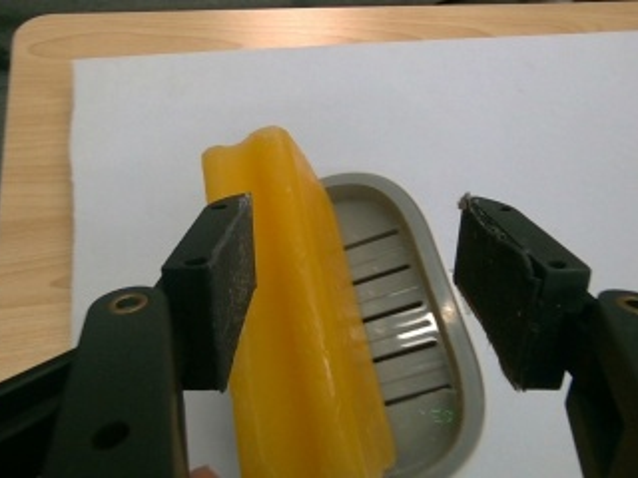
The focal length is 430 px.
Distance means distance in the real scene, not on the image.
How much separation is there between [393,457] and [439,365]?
0.038m

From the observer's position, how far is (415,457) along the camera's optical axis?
15.1cm

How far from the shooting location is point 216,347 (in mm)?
82

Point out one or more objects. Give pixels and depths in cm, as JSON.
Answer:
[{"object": "grey slotted soap dish", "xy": [409, 329], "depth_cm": 17.5}]

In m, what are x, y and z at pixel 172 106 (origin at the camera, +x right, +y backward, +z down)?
(-0.084, -0.250, -0.076)

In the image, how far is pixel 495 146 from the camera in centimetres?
27.6

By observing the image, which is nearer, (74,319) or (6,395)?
(6,395)

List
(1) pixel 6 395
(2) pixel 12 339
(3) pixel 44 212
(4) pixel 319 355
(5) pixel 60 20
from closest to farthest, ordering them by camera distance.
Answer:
(1) pixel 6 395, (4) pixel 319 355, (2) pixel 12 339, (3) pixel 44 212, (5) pixel 60 20

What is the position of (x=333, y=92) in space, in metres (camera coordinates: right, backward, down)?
(0.010, -0.273, -0.093)

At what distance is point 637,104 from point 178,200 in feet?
1.102

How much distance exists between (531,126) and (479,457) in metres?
0.213

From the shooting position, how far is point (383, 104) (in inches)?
10.86

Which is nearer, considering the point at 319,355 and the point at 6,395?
the point at 6,395

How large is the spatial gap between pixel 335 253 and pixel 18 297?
0.473ft

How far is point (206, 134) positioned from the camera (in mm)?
245

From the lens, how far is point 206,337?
0.081 m

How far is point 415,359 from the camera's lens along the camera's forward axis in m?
0.170

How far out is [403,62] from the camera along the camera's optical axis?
0.296 metres
